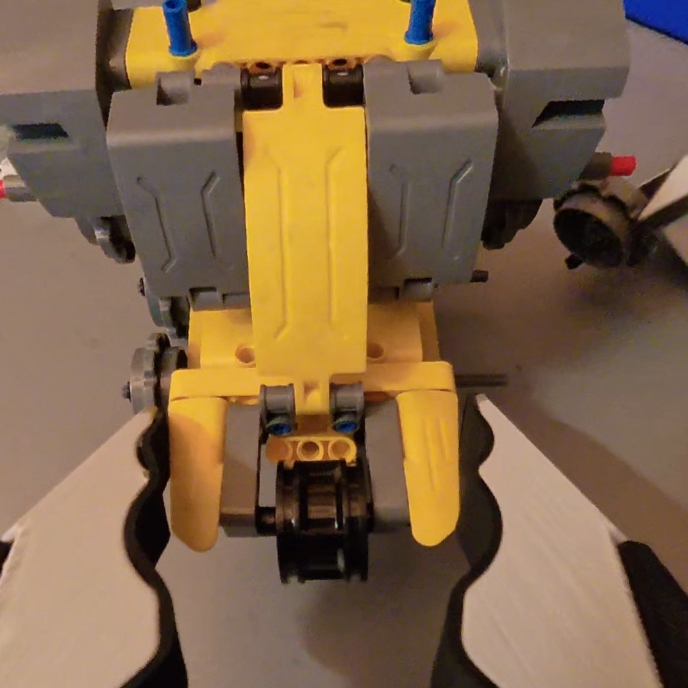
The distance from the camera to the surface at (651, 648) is 2.7 inches.
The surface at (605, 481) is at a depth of 8.0 inches.
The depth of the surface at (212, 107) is 4.6 inches.
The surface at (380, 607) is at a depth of 6.7 inches.
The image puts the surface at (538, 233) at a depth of 11.1 inches.
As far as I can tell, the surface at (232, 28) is 5.3 inches from the camera.
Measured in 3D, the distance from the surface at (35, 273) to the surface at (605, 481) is 9.9 inches.
